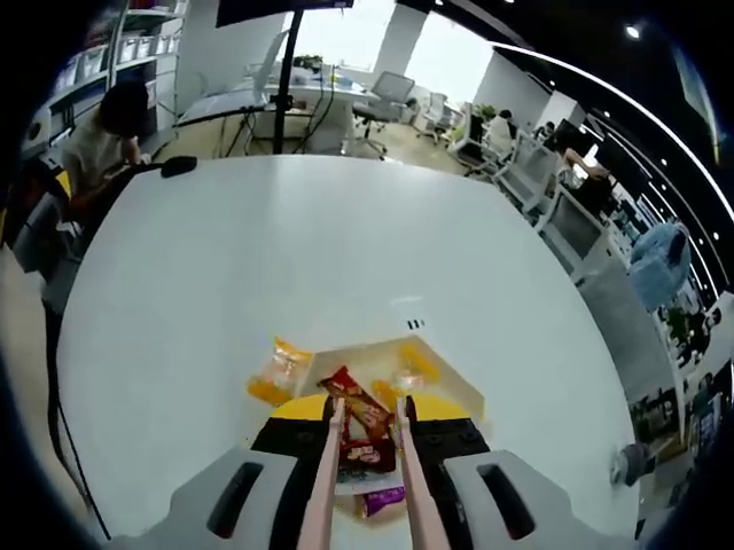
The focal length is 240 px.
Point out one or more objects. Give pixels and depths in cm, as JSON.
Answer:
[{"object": "red packet", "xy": [358, 403], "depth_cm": 21.7}, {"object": "orange packet", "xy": [275, 374], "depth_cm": 22.7}, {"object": "small tag", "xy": [412, 325], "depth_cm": 31.5}]

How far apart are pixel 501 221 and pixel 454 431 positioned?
2.193ft

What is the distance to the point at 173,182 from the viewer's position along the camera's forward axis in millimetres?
372

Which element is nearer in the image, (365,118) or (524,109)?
(365,118)

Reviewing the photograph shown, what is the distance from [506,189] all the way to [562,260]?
0.784 meters

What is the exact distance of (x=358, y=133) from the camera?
2533 mm

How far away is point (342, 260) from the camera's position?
1.164 ft

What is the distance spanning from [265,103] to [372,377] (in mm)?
728

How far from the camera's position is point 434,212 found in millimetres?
512

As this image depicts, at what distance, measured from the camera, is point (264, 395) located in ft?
0.690

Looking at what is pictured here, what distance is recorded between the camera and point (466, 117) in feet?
5.392

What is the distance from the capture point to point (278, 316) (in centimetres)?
27.4

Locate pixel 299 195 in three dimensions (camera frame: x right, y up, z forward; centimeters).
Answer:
(-13.7, 16.9, 43.0)

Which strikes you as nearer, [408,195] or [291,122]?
[408,195]

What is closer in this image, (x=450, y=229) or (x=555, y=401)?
(x=555, y=401)

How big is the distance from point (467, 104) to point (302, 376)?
2302mm

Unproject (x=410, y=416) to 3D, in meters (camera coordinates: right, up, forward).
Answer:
(0.016, -0.055, 0.089)

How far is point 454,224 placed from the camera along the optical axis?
50.8 cm
